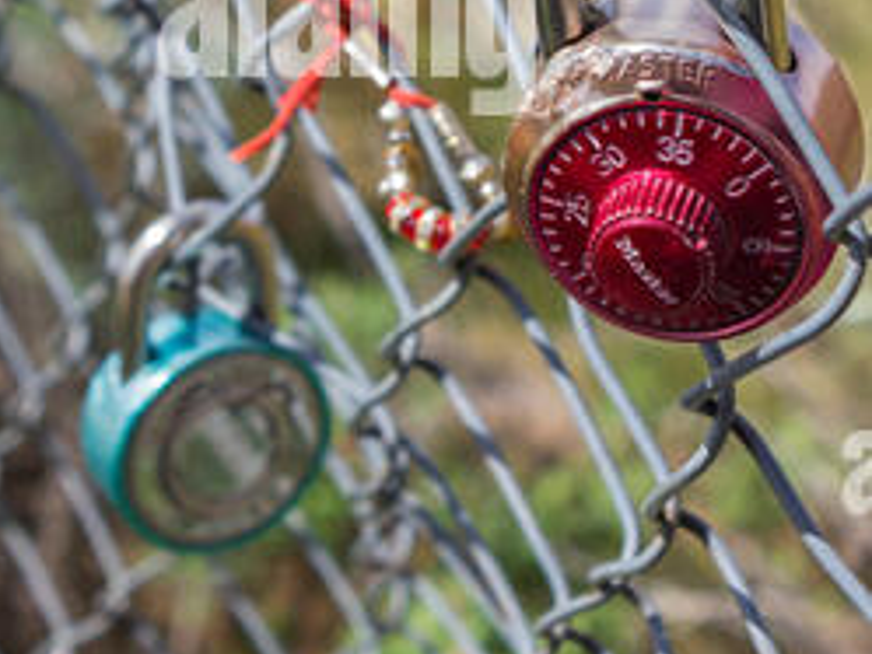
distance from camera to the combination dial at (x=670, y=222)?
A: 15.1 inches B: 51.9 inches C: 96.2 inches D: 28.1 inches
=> A: 15.1 inches
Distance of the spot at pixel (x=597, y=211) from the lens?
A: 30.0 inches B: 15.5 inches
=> B: 15.5 inches
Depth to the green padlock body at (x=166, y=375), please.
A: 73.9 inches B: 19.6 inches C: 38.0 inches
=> B: 19.6 inches
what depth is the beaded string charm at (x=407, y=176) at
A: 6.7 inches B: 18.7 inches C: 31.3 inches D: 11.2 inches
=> B: 18.7 inches
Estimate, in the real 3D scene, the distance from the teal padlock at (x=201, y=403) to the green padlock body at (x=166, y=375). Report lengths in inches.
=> 0.5 inches
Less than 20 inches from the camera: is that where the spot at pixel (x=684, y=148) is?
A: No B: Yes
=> B: Yes
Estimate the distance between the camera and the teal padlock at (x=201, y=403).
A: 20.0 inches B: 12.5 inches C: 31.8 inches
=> A: 20.0 inches
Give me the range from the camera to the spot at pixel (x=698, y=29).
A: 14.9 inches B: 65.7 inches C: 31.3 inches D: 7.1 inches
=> A: 14.9 inches
